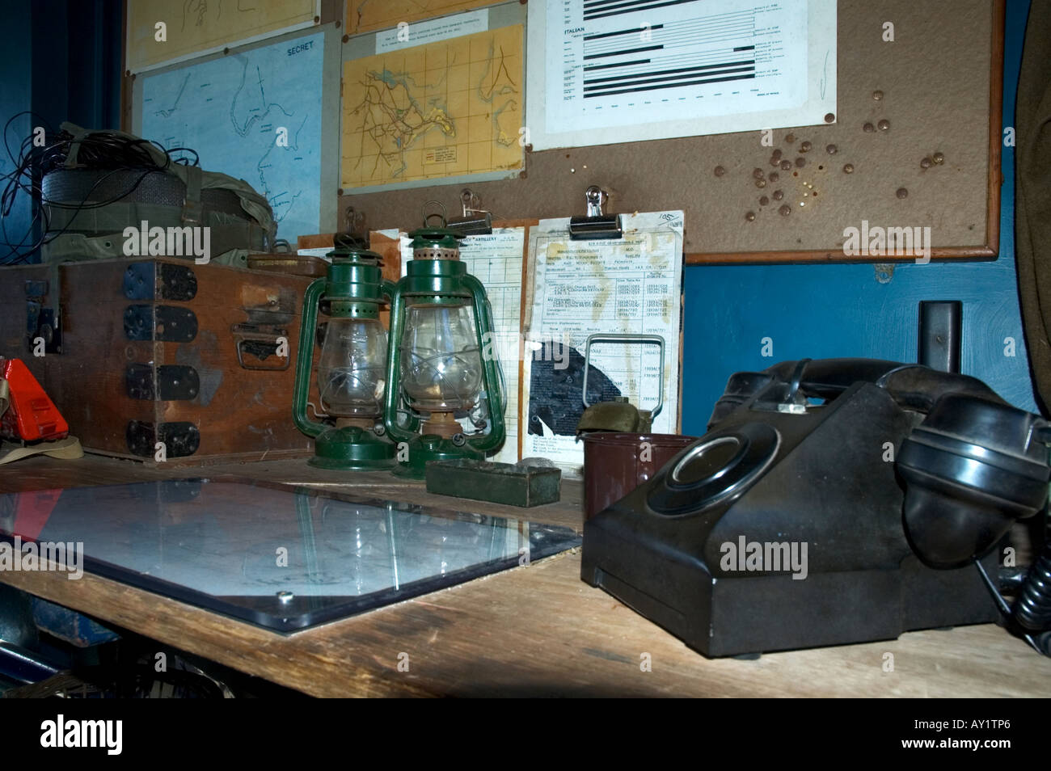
Operator: Distance of the green kerosene lantern located at (441, 360) from the lens?
(A) 130 cm (B) 24 cm (C) 74 cm (D) 42 cm
Robot: (A) 130 cm
Operator: Work out how far the blue map located at (249, 123) is from the camera's viewpoint.
(A) 101 cm (B) 170 cm
Robot: (B) 170 cm
Operator: what depth is the brown plastic container located at (623, 463) at
(A) 212 cm (B) 97 cm (C) 143 cm
Robot: (B) 97 cm
Operator: Along the viewing direction, how far away is the printed form on clipboard located at (599, 308)?
(A) 642 cm (B) 378 cm (C) 223 cm (D) 131 cm
Robot: (D) 131 cm
Operator: distance from camera to point (898, 575)?
(A) 77 cm (B) 156 cm
Robot: (A) 77 cm
Operator: The lantern handle located at (487, 370) — depth?
(A) 780 cm (B) 234 cm (C) 427 cm (D) 128 cm
Robot: (D) 128 cm
